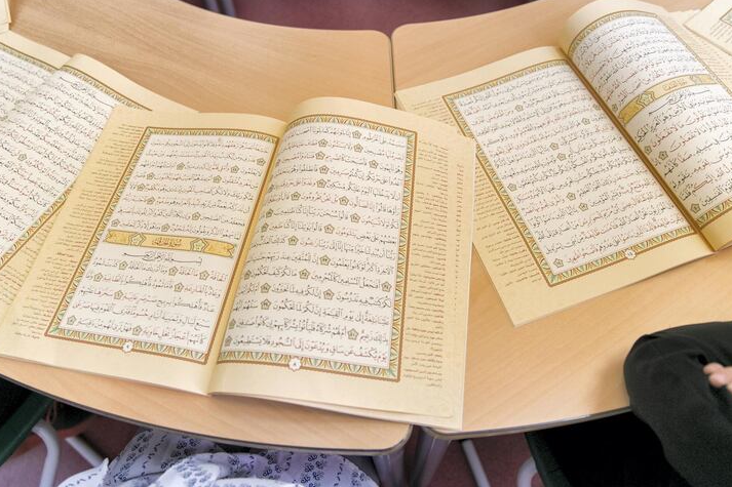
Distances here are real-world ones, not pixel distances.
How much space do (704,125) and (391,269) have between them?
1.39 feet

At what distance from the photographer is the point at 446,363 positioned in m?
0.54

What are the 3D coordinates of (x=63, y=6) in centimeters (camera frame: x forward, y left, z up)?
(88, 52, 41)

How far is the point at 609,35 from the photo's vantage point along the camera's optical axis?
72 centimetres

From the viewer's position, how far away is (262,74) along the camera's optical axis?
79 cm

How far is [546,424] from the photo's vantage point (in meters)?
0.52

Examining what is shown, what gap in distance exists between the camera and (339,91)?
0.77m

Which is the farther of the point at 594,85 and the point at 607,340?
the point at 594,85

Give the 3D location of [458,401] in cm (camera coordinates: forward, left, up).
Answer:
(52, -9, -16)

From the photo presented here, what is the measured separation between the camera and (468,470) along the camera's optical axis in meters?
1.16

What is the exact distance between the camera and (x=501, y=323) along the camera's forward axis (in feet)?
1.88

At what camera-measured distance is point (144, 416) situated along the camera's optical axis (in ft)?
1.74

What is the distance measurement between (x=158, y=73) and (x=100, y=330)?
0.43 meters

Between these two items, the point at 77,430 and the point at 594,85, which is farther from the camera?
the point at 77,430

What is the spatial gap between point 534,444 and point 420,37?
25.0 inches

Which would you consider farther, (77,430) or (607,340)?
(77,430)

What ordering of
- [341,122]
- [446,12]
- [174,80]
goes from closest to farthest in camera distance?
1. [341,122]
2. [174,80]
3. [446,12]

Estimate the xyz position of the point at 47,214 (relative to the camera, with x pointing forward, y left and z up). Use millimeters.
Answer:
(648, 400, 36)

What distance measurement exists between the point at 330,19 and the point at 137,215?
1509 mm

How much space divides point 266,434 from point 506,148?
464 millimetres

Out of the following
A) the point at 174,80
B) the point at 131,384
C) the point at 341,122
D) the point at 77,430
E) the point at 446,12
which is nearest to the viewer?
the point at 131,384

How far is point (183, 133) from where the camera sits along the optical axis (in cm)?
71

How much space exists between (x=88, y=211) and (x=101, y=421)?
0.79 m
